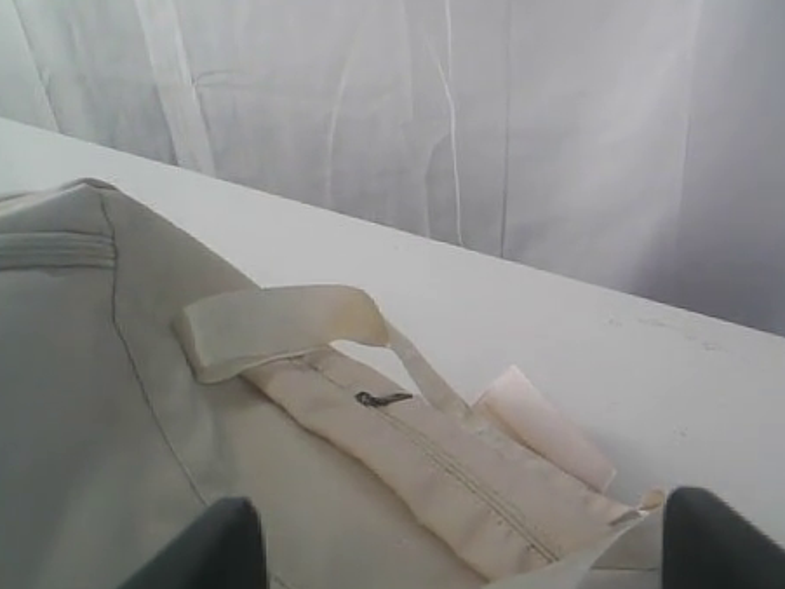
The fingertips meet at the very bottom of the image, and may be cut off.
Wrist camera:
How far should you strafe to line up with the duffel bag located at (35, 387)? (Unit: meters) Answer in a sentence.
The left/right gap between the gripper fingers and the duffel bag located at (35, 387) measures 0.187 meters left.

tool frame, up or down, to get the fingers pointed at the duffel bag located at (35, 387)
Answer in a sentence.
For pointing at the duffel bag located at (35, 387), the required vertical shift in gripper coordinates is down.

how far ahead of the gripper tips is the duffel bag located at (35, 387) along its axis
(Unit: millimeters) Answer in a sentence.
The approach depth from the fingertips to the duffel bag located at (35, 387) is about 262 millimeters.

